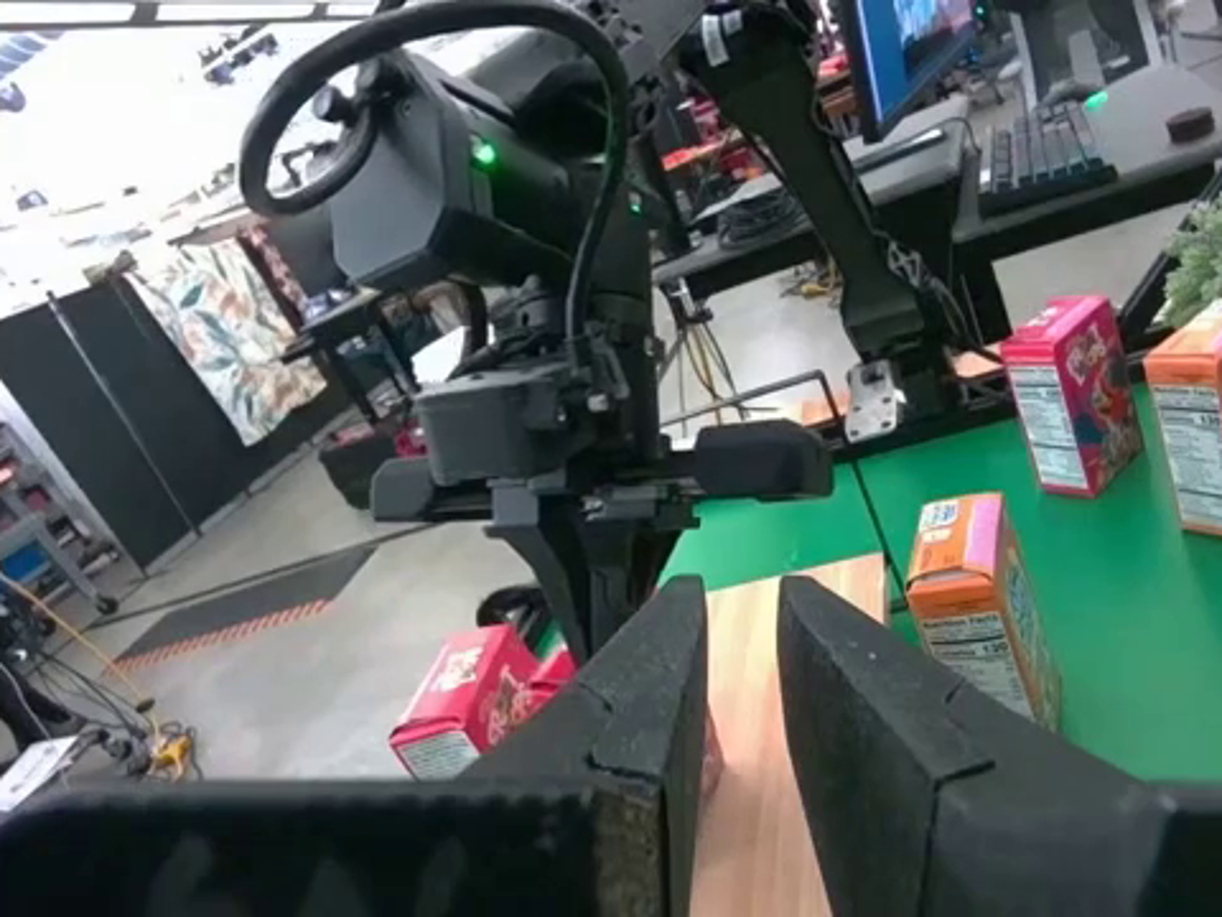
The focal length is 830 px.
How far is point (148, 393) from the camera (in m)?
5.247
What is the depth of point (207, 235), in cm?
542.1
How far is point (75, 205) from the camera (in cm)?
499.7
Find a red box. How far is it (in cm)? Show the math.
Position in the image: (1062, 347)
Edge pixels: (1050, 302), (1095, 493)
Size in the image = sqrt((1095 - 1050)**2 + (493 - 302)**2) = 196 px
Actual size ~ 13.7 cm
Depth = focal length * actual size / size in the image = 830 * 13.7 / 196 = 58.0 cm
